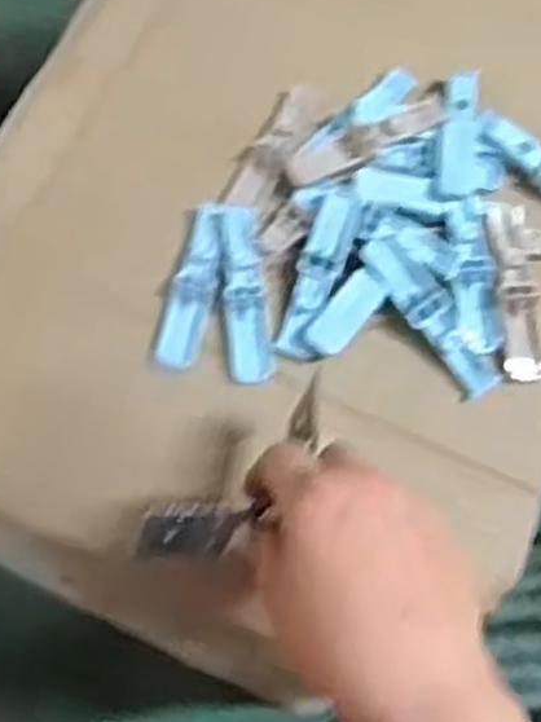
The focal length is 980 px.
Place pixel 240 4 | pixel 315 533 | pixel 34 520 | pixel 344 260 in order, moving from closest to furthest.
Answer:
pixel 315 533
pixel 34 520
pixel 344 260
pixel 240 4

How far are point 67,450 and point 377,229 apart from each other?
8.12 inches

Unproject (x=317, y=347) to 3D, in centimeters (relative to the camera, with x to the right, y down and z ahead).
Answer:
(2.5, -0.8, 52.7)

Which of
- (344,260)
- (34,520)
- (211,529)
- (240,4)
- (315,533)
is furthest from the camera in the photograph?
(240,4)

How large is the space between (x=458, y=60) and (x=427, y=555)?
40.2 cm

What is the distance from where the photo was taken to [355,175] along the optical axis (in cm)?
56.1

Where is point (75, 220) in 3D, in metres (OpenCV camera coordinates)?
(-0.111, -0.080, 0.548)

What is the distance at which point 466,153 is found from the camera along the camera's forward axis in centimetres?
56.6

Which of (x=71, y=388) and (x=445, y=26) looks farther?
(x=445, y=26)

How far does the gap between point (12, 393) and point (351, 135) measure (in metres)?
0.24

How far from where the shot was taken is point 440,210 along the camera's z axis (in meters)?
0.56

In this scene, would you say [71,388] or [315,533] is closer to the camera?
[315,533]

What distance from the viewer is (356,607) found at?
0.34 metres

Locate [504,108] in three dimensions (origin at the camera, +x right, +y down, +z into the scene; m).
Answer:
(0.152, -0.166, 0.641)

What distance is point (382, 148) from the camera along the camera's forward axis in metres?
0.57

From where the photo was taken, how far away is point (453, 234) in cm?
55.7

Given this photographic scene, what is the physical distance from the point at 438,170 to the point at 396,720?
1.107 ft

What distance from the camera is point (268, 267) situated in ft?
1.79

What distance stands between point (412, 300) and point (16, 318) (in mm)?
215

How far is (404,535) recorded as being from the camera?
1.188ft

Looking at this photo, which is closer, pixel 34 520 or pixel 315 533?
pixel 315 533

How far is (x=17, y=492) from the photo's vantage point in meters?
0.49

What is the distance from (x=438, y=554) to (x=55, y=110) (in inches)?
13.97
